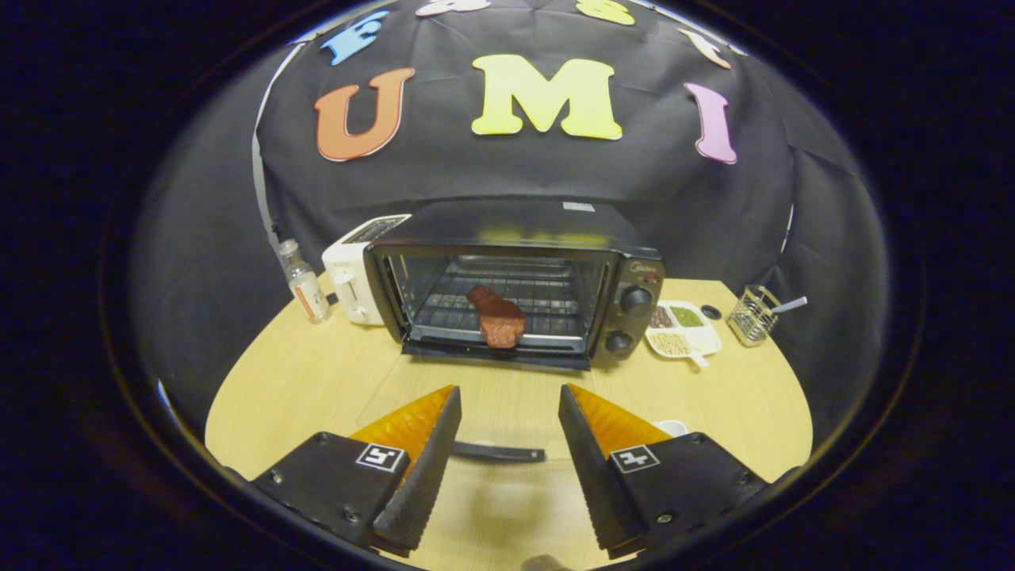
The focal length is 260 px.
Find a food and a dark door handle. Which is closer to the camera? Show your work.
Food: at (498, 317), depth ~ 32.7 cm
Dark door handle: at (499, 453), depth ~ 19.6 cm
Compare the depths: 19.6 < 32.7
Answer: dark door handle
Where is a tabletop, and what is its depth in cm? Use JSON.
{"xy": [316, 388], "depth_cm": 26.2}
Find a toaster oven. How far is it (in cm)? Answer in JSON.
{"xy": [520, 282], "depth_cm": 44.8}
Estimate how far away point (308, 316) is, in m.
0.385
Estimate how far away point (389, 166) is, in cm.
49.4
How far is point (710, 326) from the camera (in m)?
0.369
